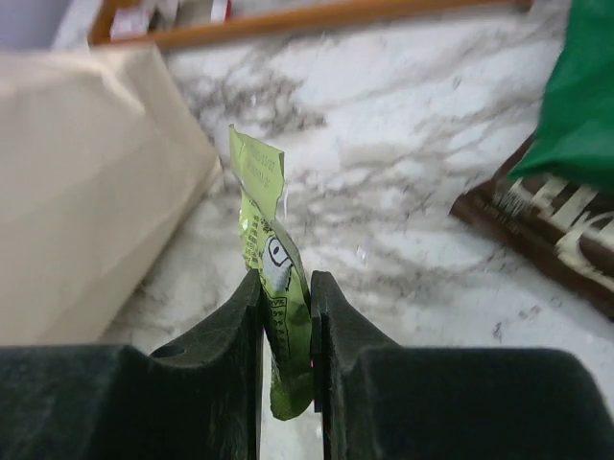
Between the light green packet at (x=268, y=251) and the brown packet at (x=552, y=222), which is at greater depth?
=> The brown packet.
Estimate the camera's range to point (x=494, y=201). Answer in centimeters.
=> Approximately 21.6 centimeters.
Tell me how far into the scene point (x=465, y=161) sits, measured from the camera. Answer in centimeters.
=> Approximately 25.5 centimeters.
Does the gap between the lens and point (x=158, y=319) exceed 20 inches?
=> No.
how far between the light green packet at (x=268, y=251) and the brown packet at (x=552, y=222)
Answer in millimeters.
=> Approximately 158 millimeters.
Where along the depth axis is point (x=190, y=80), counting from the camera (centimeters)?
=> Approximately 41.5 centimeters.
